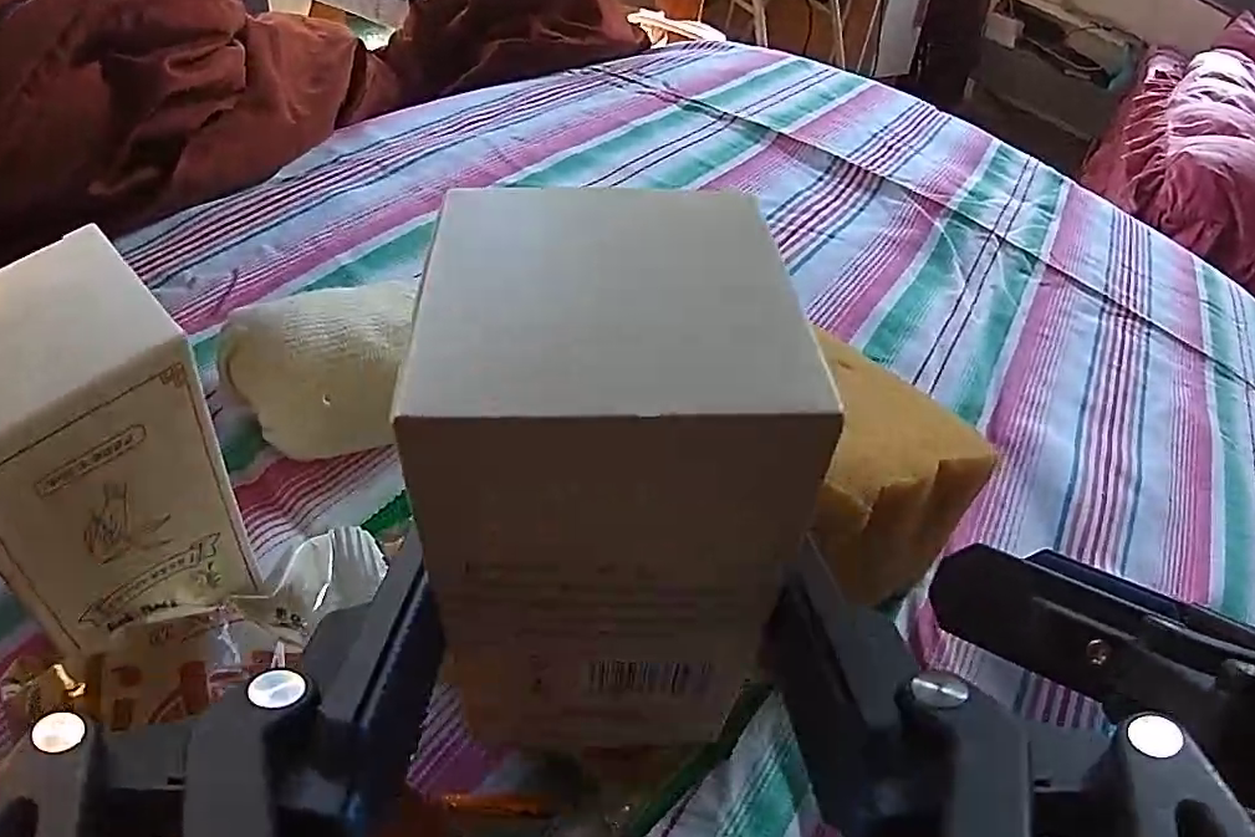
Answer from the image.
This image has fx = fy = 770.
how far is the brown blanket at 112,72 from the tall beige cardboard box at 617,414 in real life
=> Around 27.5 cm.
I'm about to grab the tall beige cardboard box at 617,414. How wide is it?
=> Around 5.0 cm.
